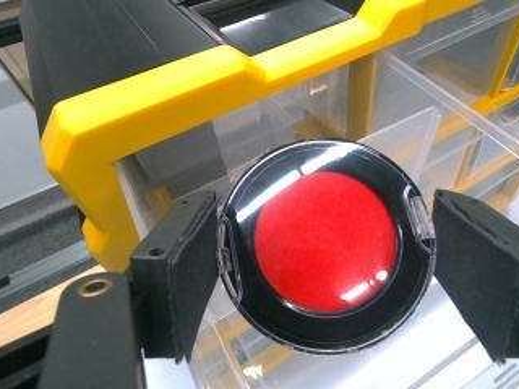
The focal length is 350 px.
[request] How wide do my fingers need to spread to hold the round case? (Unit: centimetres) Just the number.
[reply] 5.1
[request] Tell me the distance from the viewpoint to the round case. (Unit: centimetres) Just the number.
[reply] 8.2
